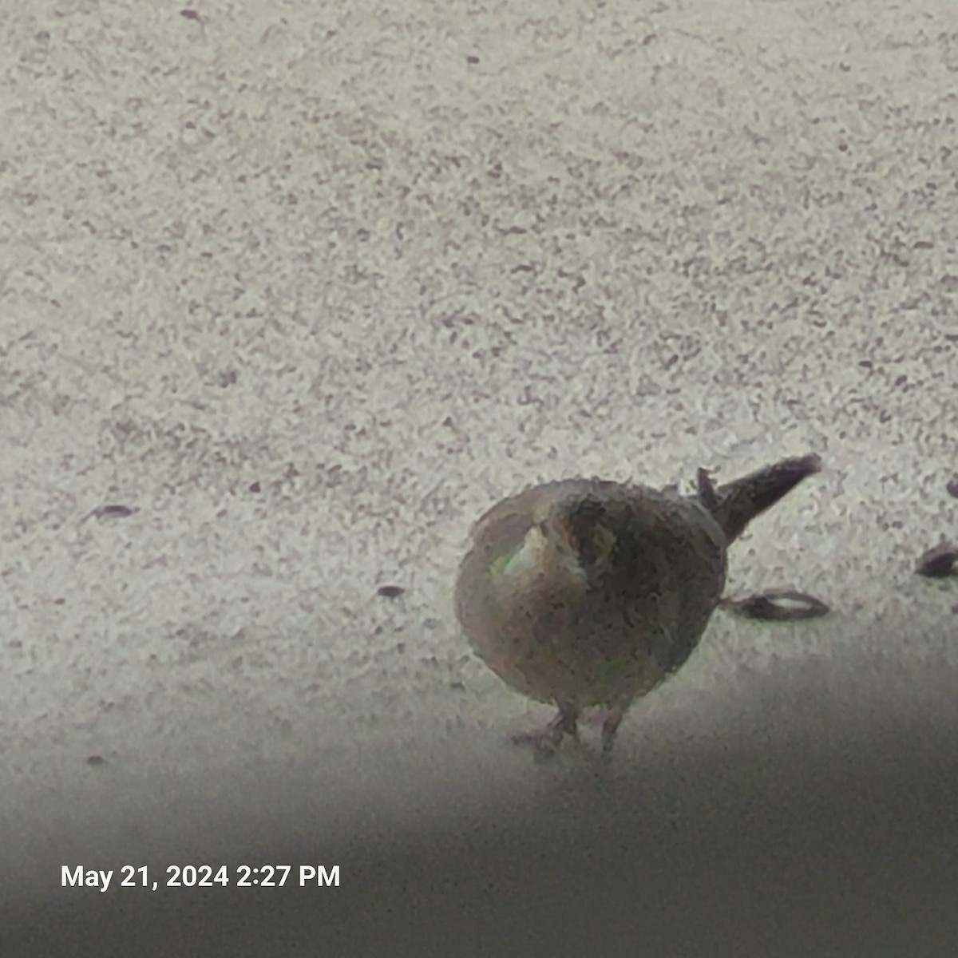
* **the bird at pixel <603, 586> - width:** 5.6 cm
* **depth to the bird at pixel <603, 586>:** 60.6 cm
